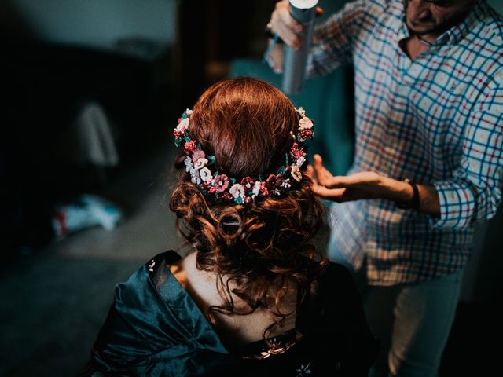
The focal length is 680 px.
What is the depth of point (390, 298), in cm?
130.6
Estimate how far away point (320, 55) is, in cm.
132.9
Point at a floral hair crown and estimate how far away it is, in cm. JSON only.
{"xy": [247, 183], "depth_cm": 93.2}
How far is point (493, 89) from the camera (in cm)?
105.1
